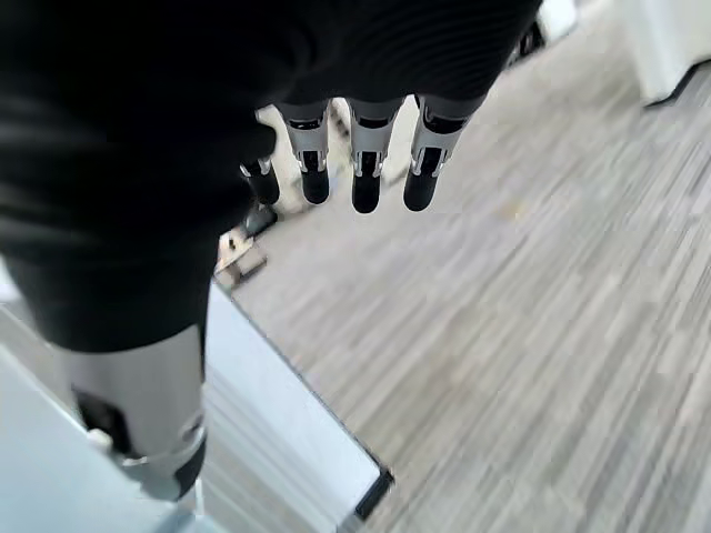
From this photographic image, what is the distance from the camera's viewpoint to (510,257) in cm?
134.2

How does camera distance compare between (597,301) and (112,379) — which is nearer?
(112,379)

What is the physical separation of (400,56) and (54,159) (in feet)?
0.183

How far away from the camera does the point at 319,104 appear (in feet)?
0.340

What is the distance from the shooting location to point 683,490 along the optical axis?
0.539 meters

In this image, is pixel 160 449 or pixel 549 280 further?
pixel 549 280

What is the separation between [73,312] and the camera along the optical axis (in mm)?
54

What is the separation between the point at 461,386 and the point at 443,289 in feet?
1.725

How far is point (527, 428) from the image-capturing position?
0.782 metres

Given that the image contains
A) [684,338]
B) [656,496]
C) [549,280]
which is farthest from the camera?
[549,280]

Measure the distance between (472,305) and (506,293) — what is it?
11.5cm

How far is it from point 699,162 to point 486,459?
1.192 metres

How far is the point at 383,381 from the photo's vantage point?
1.204m

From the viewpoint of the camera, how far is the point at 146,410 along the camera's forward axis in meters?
0.066

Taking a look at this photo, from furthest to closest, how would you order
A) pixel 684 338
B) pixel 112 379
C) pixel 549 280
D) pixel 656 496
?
pixel 549 280 → pixel 684 338 → pixel 656 496 → pixel 112 379

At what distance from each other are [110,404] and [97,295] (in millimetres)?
23

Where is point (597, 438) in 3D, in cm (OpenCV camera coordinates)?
(50.4, 30.6, 68.1)

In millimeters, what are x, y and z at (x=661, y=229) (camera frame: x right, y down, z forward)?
(930, -150, 1005)

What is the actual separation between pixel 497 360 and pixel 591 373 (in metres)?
0.229

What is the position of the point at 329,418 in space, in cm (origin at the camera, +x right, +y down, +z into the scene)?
(-2.2, 31.5, 80.5)

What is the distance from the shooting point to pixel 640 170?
1.281m

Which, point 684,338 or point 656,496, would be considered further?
point 684,338

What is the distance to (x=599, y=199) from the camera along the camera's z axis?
130.4 cm
